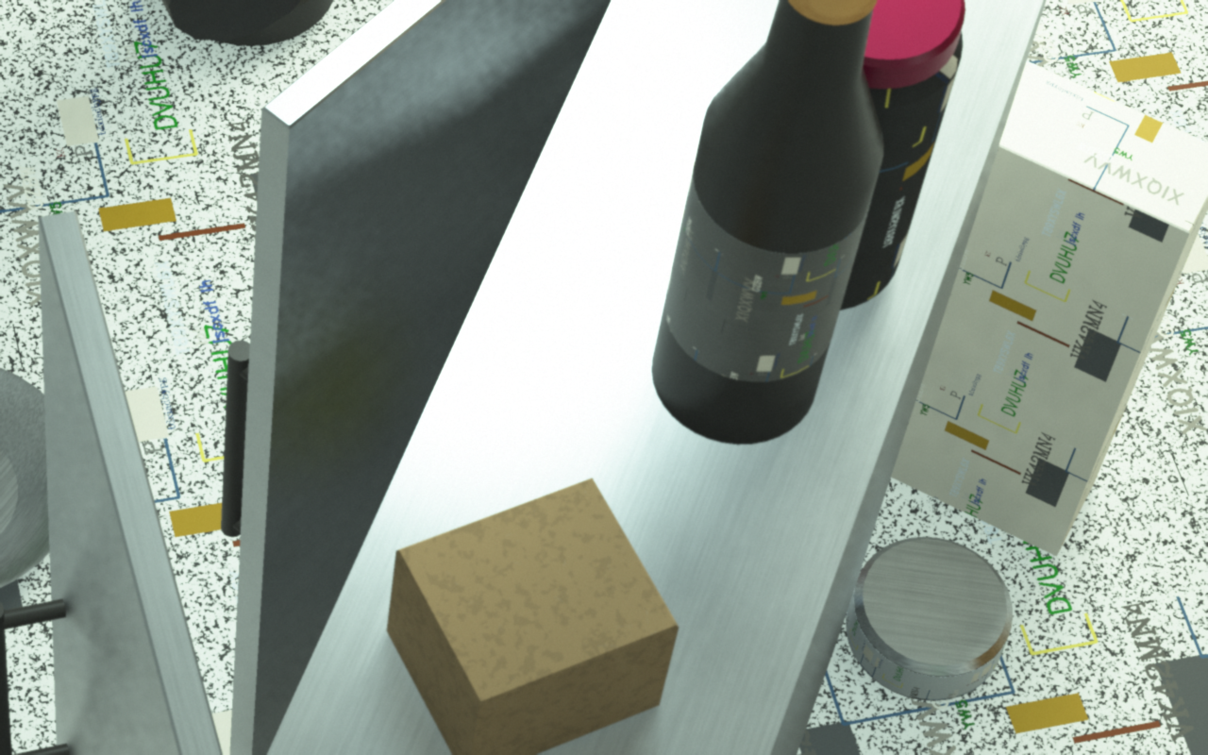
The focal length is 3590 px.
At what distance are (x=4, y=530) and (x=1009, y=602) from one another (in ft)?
1.743

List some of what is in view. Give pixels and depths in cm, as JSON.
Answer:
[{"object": "box", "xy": [530, 625], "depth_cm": 115.5}]

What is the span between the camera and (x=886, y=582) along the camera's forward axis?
1.893 metres

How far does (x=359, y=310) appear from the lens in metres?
1.490

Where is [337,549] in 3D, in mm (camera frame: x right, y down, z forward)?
(-122, 79, 1648)

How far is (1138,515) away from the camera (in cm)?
197.7

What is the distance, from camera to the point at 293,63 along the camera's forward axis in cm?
209.0

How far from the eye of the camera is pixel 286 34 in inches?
82.24

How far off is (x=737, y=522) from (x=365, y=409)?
35.3 centimetres

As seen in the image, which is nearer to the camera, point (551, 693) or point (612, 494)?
point (551, 693)

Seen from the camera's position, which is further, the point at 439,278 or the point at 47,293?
the point at 439,278

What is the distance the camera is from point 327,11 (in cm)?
210.8

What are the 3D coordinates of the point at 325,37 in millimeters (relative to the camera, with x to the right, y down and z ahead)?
(-163, -199, 2103)

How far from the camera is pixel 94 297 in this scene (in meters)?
1.273

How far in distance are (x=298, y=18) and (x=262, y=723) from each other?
52.6 cm

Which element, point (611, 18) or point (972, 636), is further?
point (972, 636)

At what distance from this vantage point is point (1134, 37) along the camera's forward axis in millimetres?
2172

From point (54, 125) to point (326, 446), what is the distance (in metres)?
0.554
